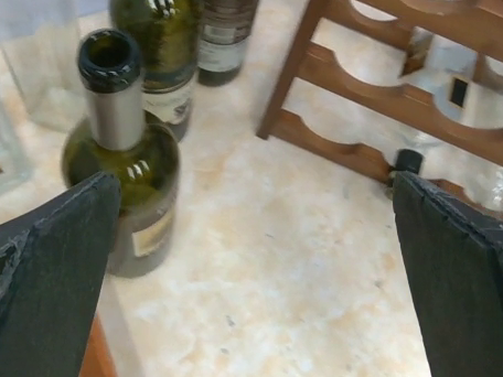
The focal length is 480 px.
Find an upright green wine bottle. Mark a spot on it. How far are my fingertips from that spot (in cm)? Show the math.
Where the fingertips would meet: pixel (255, 185), depth ≈ 14.9 cm
Upright green wine bottle: pixel (121, 157), depth ≈ 26.9 cm
Ahead = object depth - fingertip depth = 26.9 - 14.9 = 12.0 cm
Right of the fingertips ≈ -7.5 cm
Down from the fingertips ≈ 0.0 cm
Distance = √(ahead² + right² + down²) = √(12.0² + (-7.5)² + 0.0²) = 14.2 cm
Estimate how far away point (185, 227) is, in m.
0.473
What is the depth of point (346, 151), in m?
0.519
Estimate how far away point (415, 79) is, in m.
0.535
